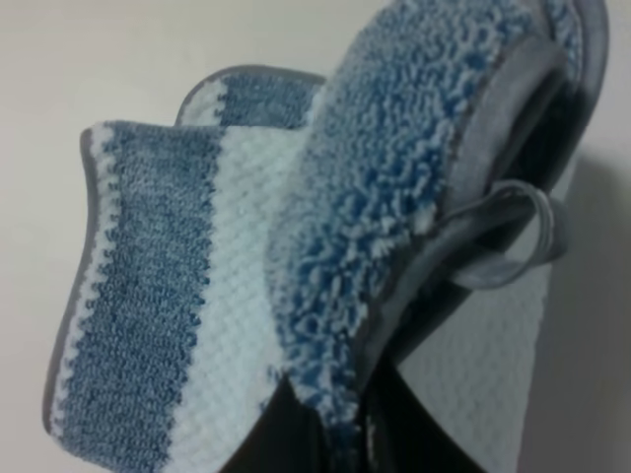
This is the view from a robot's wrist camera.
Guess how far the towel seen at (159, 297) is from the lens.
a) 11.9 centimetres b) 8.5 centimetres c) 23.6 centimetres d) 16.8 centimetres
c)
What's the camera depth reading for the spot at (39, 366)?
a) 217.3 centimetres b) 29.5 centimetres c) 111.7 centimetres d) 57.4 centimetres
b)
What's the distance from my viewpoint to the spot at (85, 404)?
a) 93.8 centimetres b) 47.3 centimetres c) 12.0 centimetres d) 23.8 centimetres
d)
